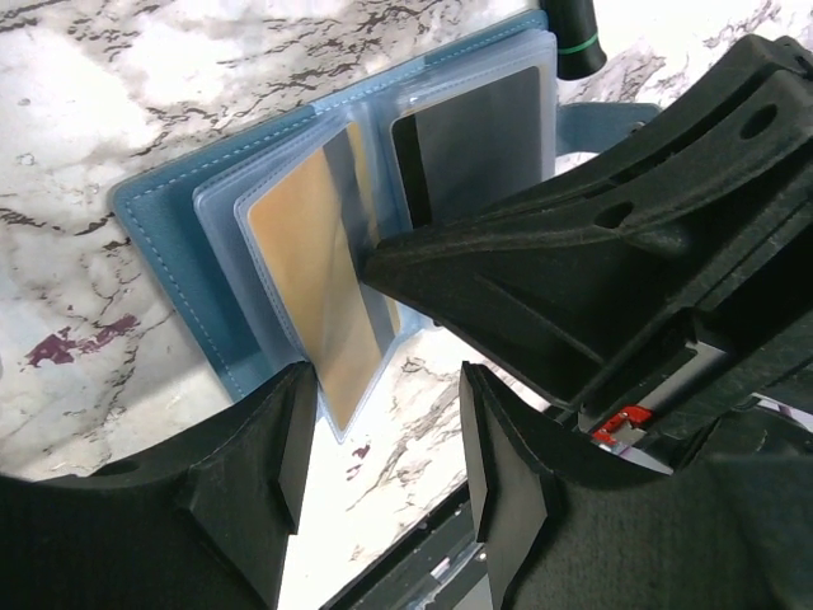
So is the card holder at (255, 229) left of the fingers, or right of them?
left

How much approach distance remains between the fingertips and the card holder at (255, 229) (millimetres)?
9

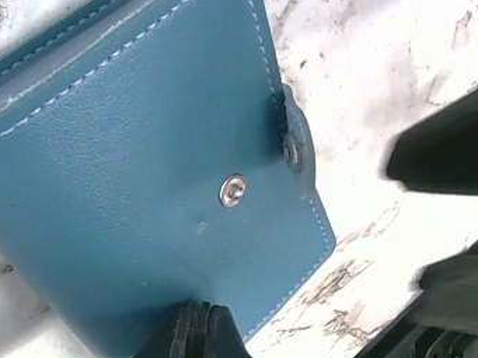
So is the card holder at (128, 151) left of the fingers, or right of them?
left

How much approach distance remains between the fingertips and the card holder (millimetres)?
8

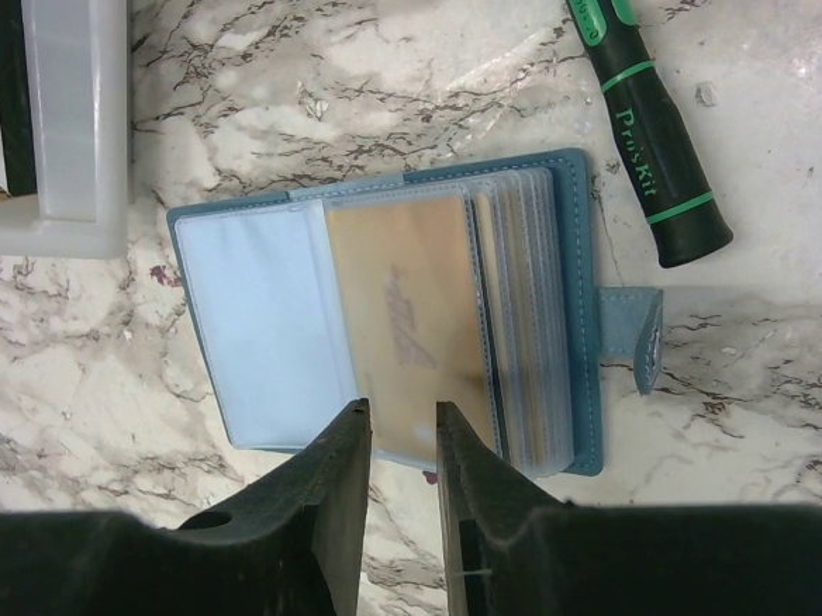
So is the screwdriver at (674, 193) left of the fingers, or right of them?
right

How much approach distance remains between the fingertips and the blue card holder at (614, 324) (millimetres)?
28

